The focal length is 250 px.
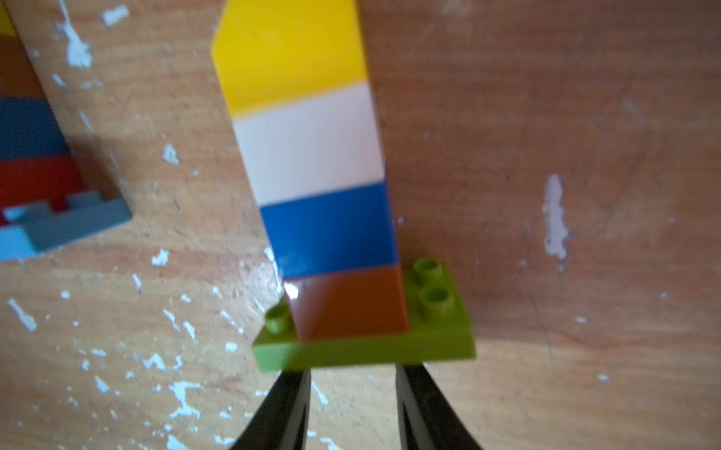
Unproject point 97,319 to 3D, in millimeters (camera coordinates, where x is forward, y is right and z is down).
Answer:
(132, -133, 49)

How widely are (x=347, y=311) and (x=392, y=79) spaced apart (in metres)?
0.07

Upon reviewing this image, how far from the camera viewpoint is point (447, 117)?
81 millimetres

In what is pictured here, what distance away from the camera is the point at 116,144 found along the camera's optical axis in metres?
0.10

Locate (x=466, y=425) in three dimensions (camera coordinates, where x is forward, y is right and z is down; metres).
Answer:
(0.118, 0.053, 0.090)

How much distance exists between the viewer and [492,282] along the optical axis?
0.312ft

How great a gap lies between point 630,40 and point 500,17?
35 mm

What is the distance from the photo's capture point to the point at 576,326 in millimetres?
96

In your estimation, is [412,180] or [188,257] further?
[188,257]

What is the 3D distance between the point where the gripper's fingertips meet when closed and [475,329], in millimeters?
51

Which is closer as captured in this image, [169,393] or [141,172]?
[141,172]

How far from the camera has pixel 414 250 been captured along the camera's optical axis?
0.10 meters

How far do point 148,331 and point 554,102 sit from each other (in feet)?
0.63

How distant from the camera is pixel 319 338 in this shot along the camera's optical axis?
0.07 meters

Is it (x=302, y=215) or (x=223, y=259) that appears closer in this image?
(x=302, y=215)

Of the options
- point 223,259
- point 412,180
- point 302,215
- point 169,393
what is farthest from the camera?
point 169,393

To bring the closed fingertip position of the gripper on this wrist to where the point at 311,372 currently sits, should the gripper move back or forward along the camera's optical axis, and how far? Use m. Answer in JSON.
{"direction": "forward", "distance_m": 0.026}

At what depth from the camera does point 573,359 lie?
0.327ft

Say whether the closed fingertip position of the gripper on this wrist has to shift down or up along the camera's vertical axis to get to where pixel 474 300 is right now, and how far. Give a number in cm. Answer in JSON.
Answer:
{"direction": "up", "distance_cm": 2.1}

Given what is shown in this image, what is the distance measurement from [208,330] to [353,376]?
0.07 metres

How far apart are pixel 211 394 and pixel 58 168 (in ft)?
0.39

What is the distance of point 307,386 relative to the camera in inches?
3.69

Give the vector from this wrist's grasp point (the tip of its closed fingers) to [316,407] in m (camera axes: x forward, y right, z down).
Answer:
(0.033, -0.019, 0.038)

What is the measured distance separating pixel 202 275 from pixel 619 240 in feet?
0.53

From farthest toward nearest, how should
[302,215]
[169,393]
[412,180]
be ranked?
1. [169,393]
2. [412,180]
3. [302,215]

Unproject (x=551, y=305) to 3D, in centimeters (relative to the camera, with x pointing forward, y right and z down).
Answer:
(9.5, 7.5, 3.0)

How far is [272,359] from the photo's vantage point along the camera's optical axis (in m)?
0.08
